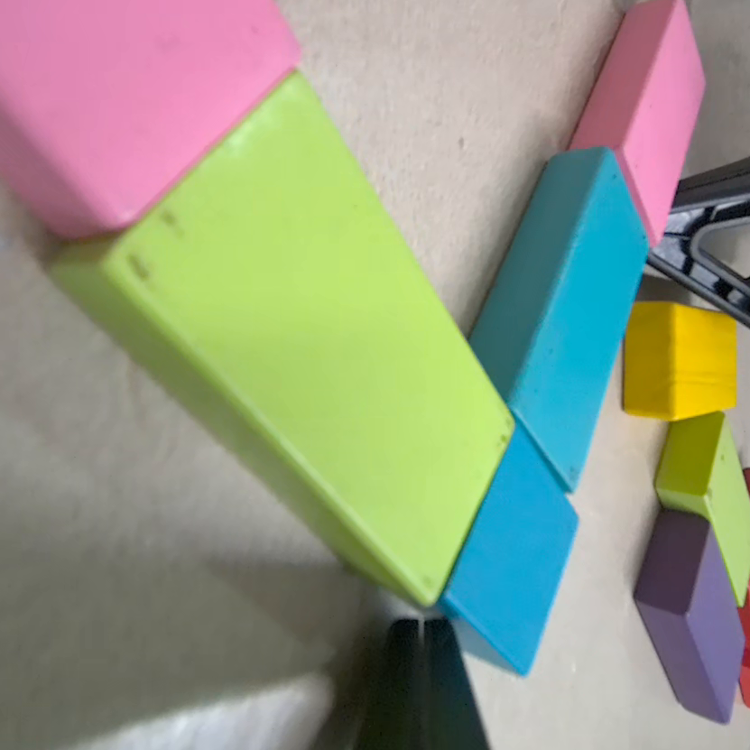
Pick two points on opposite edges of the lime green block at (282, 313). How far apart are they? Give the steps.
Physical size ≈ 5.1 cm
Edge pixels: (181, 182), (462, 546)
Size in pixels = √((462 - 181)² + (546 - 182)²) = 460 px
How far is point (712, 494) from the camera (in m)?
0.17
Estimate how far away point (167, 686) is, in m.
0.06
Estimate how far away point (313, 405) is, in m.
0.06
